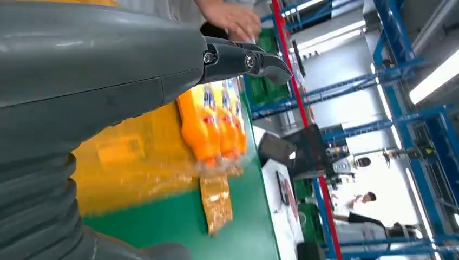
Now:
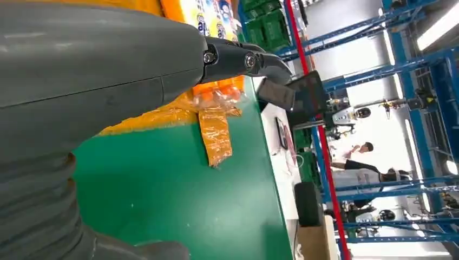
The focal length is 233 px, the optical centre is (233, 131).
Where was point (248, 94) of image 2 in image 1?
[249, 153]
